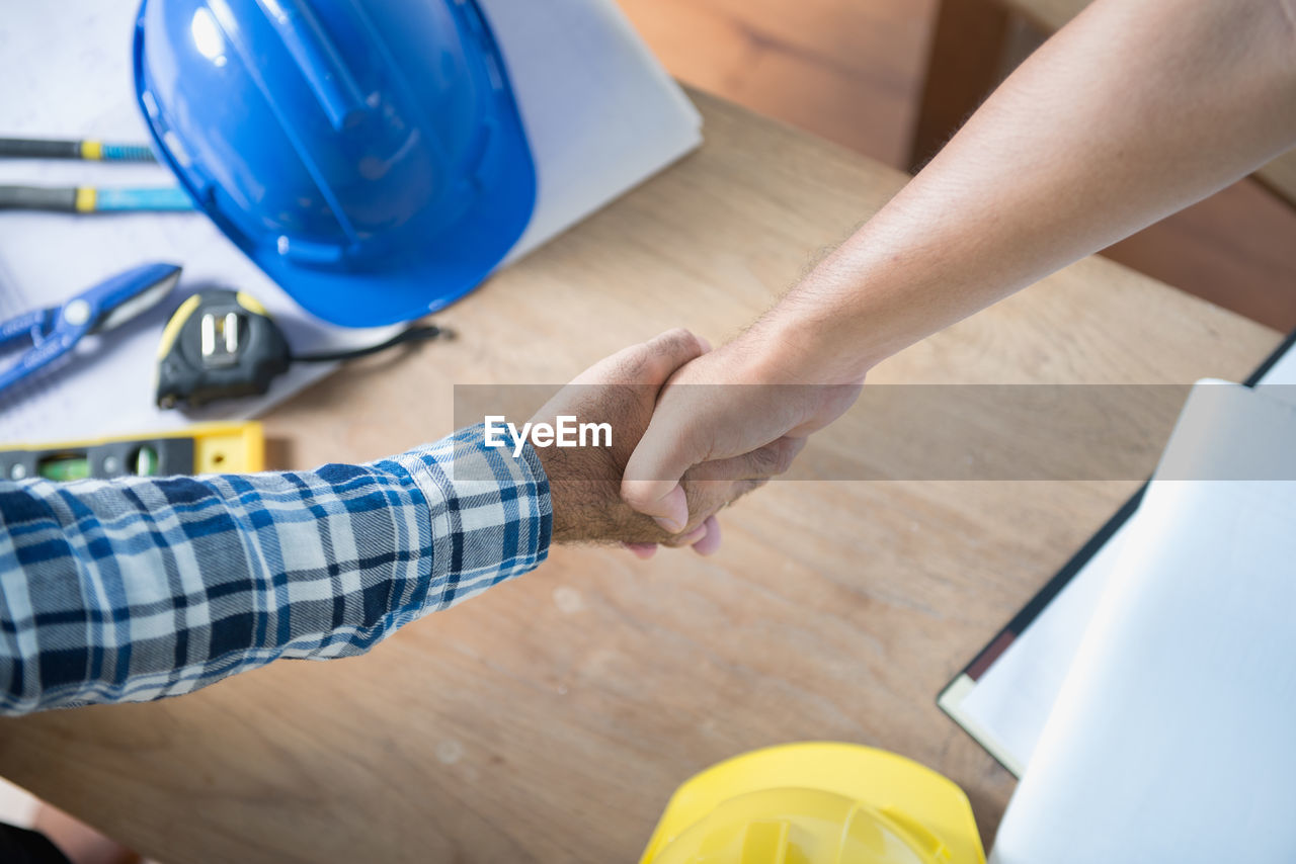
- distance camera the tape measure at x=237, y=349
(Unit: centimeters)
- The depth of the tape measure at x=237, y=349 is 62.8cm.
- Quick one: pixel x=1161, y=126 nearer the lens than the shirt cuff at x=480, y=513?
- Yes.
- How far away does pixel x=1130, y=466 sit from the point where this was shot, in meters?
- The distance between the lens and pixel x=1130, y=466 is 0.619m.
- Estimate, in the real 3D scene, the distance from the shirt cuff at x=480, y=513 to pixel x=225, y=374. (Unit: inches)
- The distance from the shirt cuff at x=480, y=513 to pixel x=225, y=374 is 7.3in.
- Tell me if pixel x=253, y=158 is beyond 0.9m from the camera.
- No.
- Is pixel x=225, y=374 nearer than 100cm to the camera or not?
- Yes.
